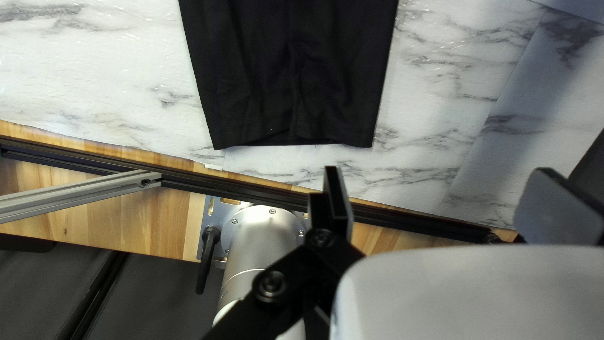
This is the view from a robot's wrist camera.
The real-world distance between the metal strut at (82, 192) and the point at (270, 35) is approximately 0.27 m.
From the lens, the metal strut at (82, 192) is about 0.36 m away.
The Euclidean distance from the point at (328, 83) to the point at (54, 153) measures 0.35 m.
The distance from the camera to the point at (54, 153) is 0.41 m.
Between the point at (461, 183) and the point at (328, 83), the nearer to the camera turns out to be the point at (328, 83).
